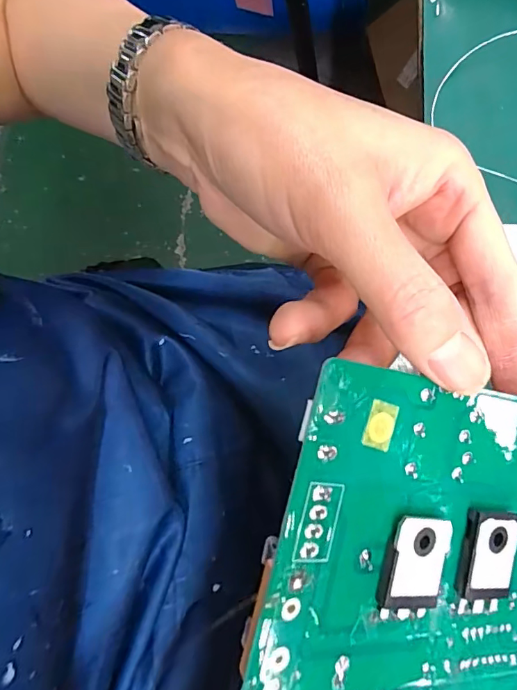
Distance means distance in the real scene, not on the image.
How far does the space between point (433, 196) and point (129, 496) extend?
232mm

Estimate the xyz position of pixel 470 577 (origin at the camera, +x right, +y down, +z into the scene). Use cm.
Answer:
(5.6, 5.5, 12.3)

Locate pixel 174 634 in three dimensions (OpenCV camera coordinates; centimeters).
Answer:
(-3.7, 14.8, 31.4)

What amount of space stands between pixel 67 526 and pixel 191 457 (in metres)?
0.098

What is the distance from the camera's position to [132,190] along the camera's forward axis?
1.107 metres

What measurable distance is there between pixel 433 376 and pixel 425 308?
0.064ft

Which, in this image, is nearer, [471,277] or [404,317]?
[404,317]

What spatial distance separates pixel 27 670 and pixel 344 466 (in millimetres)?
171

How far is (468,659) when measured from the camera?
132mm

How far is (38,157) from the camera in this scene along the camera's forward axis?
1.129 metres

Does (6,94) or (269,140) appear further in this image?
(6,94)

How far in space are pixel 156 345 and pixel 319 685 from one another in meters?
0.252

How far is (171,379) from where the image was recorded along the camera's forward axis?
34.6cm

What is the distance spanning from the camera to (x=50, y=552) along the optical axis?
0.233m

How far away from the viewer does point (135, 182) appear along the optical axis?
3.625ft

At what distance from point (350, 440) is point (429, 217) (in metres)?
0.068

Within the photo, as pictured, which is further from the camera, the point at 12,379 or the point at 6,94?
the point at 6,94

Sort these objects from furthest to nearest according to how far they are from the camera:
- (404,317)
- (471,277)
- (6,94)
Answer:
(6,94), (471,277), (404,317)

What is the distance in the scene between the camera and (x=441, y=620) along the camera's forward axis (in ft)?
0.417

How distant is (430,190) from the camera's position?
0.117 metres

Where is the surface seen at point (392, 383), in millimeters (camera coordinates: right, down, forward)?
(35, 7, 112)

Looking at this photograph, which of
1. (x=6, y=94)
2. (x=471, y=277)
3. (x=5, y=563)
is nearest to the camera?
(x=471, y=277)

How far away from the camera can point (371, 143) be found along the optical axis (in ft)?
0.357
